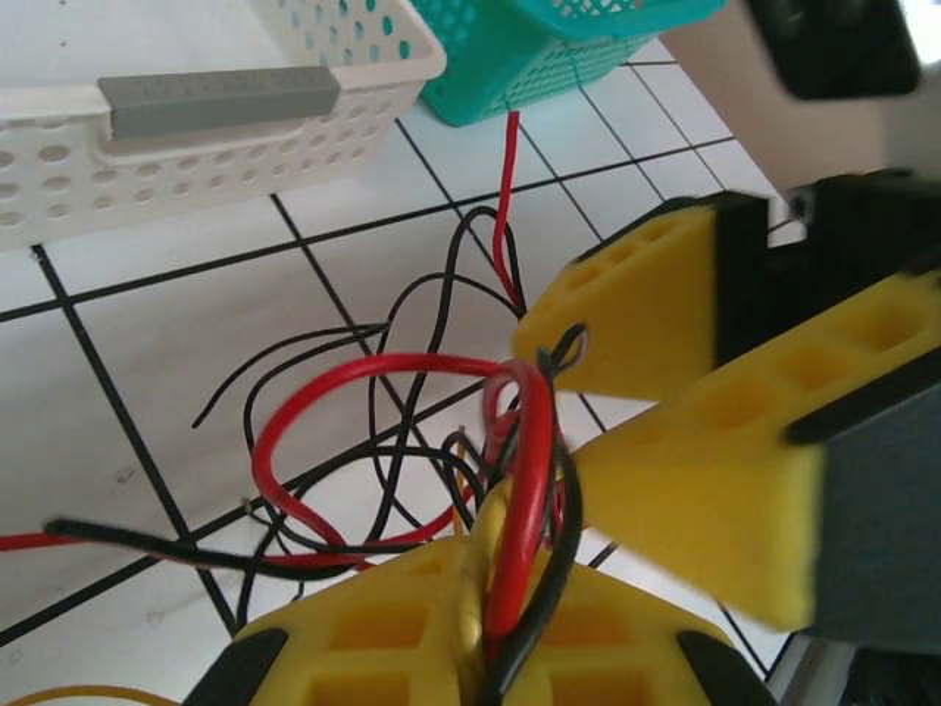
| gripper opening for the grey handle at (x=171, y=103) (mm) | 16 |
| the grey handle at (x=171, y=103) length (mm) | 76 |
| the teal basket at (x=518, y=52) depth value (mm) | 300 |
